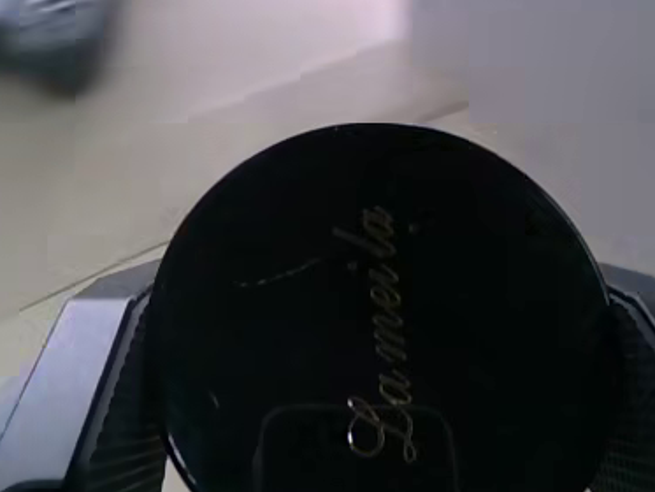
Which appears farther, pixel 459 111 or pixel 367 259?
pixel 459 111

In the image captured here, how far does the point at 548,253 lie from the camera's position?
7.7 centimetres

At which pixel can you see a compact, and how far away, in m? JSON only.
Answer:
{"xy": [383, 350], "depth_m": 0.076}

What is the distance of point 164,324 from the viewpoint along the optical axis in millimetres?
75

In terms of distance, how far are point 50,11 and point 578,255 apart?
33.1 cm

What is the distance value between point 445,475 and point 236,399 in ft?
0.077

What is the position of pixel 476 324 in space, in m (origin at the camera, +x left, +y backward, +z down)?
(-0.016, -0.076, 0.008)

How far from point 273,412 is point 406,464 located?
0.015 metres

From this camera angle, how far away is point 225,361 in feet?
0.246

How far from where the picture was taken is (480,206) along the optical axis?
7.8 cm

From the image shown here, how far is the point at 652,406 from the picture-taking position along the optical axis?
0.070m

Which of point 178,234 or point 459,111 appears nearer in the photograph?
point 178,234

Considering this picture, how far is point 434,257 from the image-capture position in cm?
7.7

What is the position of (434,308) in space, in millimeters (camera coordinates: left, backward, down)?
(-12, -77, 7)

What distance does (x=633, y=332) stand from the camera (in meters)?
0.074

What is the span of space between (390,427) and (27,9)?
13.20 inches

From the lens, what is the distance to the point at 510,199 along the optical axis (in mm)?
78
